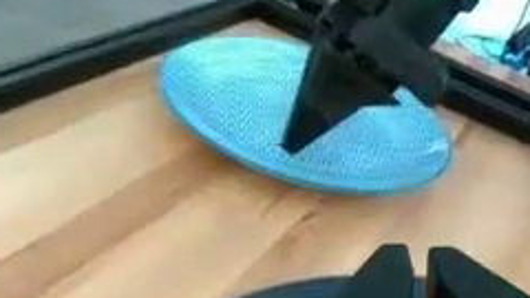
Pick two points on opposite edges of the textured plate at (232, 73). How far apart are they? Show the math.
Physical span ~ 21.2 cm
Edge pixels: (167, 57), (435, 177)
Span in the image = sqrt((435 - 167)**2 + (177 - 57)**2) = 294 px
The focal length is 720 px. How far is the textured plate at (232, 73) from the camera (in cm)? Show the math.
Depth = focal length * physical span / span in the image = 720 * 21.2 / 294 = 51.9 cm
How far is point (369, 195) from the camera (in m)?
0.47
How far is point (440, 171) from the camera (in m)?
0.51
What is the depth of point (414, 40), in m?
0.40
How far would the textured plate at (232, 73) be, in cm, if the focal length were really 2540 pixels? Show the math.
Depth = focal length * physical span / span in the image = 2540 * 21.2 / 294 = 183.2 cm
